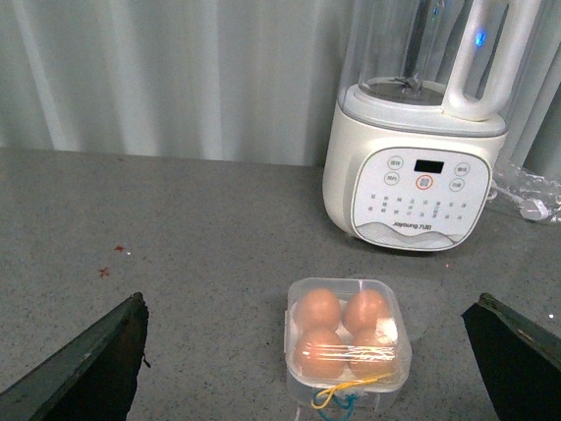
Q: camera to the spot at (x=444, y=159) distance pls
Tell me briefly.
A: The depth of the spot at (x=444, y=159) is 41.4 cm.
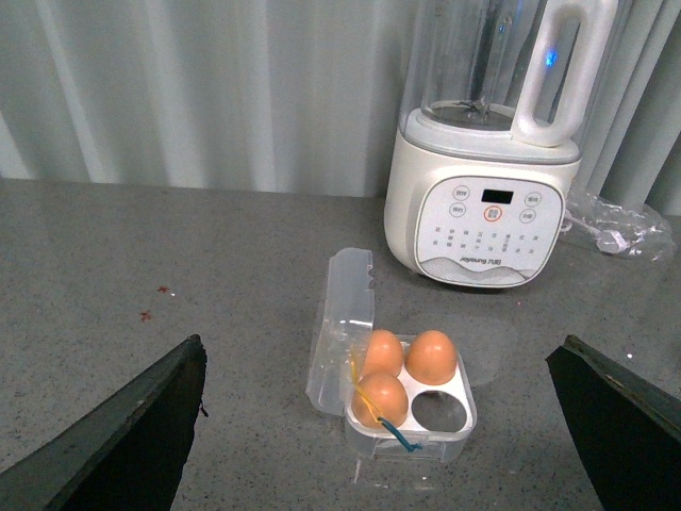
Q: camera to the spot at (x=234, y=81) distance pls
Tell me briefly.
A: The depth of the spot at (x=234, y=81) is 61.7 cm.
